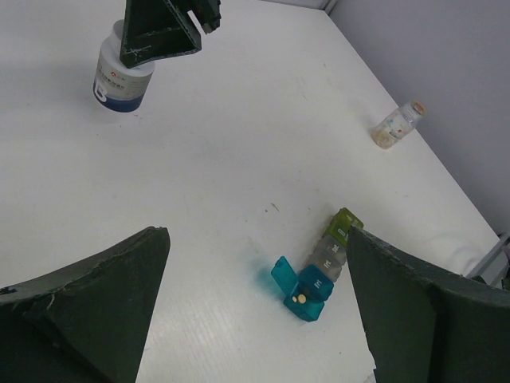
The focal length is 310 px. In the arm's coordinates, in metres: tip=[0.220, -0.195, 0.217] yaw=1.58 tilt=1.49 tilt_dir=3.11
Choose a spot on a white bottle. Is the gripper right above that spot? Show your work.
White bottle: at (119, 85)
Where the gripper would land: (164, 318)
Offset right in the image ~ -0.097 m
Offset up in the image ~ 0.192 m
Image right, in the arm's axes = (cos(yaw), sin(yaw)) = (cos(1.58), sin(1.58)) = (-0.009, 1.000)
Image up, in the arm's axes = (-sin(yaw), cos(yaw)) = (-1.000, -0.009)
Move = offset right * image right + offset up * image up = -0.097 * (-0.009, 1.000) + 0.192 * (-1.000, -0.009) = (-0.191, -0.099) m
Target = tip + move = (0.220, -0.195) + (-0.191, -0.099) = (0.029, -0.294) m
Length of the move = sqrt((-0.191)**2 + (-0.099)**2) = 0.215 m
Lined up (within 0.02 m)? 0.215 >= 0.02, so no
